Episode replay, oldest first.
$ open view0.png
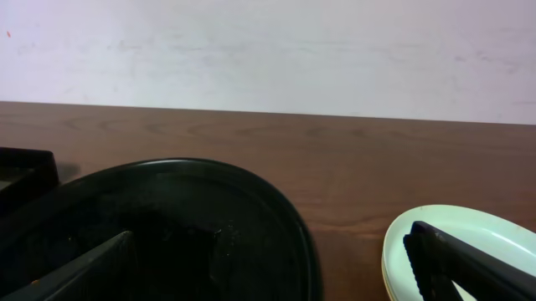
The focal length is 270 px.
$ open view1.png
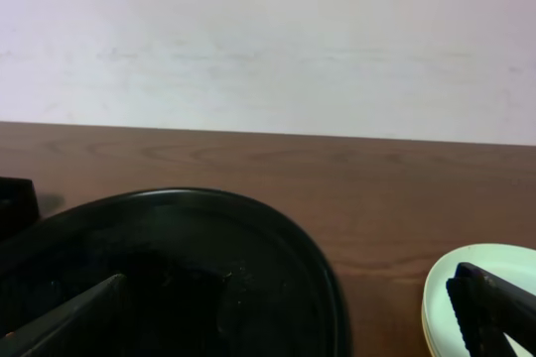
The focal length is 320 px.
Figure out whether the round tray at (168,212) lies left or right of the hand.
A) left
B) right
A) left
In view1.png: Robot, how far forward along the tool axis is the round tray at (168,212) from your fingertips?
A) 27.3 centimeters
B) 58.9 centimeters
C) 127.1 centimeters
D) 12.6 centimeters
A) 27.3 centimeters
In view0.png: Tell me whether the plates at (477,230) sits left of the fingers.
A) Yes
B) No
B) No
